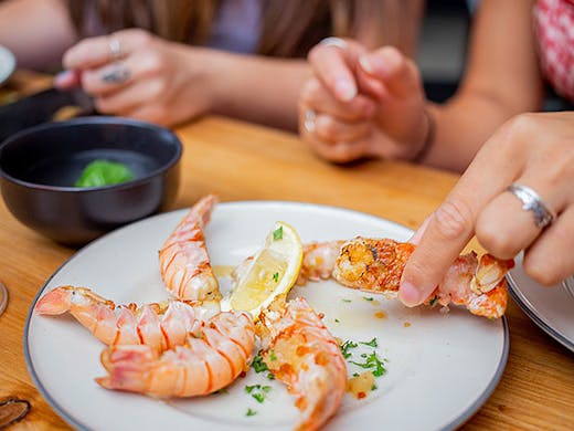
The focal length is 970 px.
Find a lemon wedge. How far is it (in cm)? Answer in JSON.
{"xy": [267, 272], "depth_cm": 49.4}
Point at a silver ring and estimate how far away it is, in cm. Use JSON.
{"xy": [532, 205], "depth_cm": 42.0}
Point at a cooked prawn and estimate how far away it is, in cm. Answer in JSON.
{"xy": [454, 285], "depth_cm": 45.6}
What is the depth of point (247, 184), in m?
0.637
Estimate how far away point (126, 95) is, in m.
0.714
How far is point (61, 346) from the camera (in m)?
0.440
